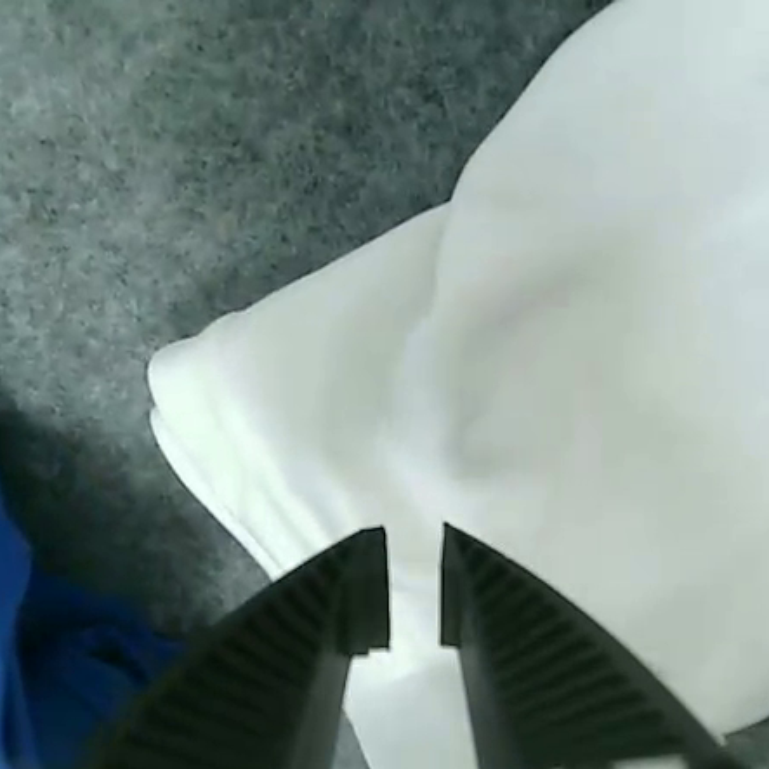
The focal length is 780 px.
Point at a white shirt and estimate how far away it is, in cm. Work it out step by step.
Location: (662, 313)
Opposite edges: (524, 92), (764, 717)
Span in pixels = sqrt((764 - 524)**2 + (717 - 92)**2) = 669 px
Physical span ~ 14.9 cm
Depth = focal length * physical span / span in pixels = 780 * 14.9 / 669 = 17.4 cm
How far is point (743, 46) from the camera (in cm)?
14.3
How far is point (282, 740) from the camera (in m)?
0.086
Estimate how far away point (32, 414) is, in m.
0.172
